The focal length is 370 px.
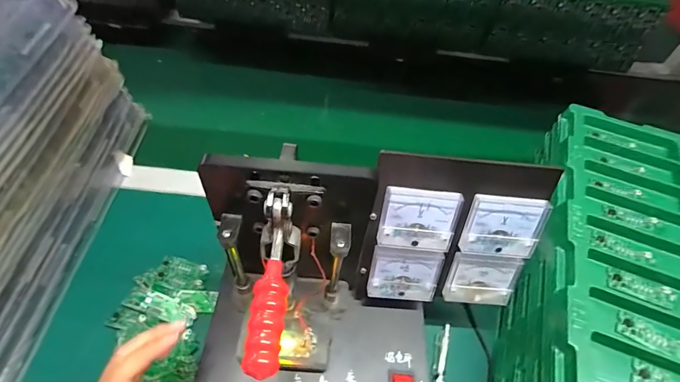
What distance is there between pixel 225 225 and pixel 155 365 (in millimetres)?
203

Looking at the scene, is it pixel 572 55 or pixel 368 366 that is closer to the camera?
pixel 368 366

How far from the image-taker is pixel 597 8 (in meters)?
0.678

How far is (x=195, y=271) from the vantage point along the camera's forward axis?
0.447m

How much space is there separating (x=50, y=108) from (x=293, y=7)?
471mm

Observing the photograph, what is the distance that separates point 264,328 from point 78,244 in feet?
1.218

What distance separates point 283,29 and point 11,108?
20.22 inches

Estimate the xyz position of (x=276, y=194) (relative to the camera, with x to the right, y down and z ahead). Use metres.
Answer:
(-0.038, 0.002, 0.222)

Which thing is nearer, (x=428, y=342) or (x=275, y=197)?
(x=275, y=197)

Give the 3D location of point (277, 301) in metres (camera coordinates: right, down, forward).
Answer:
(-0.036, 0.063, 0.209)

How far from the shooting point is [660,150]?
0.454 m

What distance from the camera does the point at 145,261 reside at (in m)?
0.531

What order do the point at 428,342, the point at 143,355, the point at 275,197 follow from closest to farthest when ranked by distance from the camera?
the point at 275,197 → the point at 143,355 → the point at 428,342

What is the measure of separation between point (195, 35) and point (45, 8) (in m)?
0.393

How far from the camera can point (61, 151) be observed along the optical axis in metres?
0.416

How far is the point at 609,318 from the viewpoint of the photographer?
12.42 inches

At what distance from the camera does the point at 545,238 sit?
1.295 ft

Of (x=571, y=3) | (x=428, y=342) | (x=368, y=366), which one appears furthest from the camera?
(x=571, y=3)

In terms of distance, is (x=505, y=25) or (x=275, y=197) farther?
(x=505, y=25)

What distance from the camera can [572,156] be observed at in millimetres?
424

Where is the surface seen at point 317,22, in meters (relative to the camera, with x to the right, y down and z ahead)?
(-0.045, -0.337, 0.733)

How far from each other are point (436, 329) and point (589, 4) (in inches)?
26.02

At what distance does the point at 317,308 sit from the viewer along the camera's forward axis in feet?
1.160
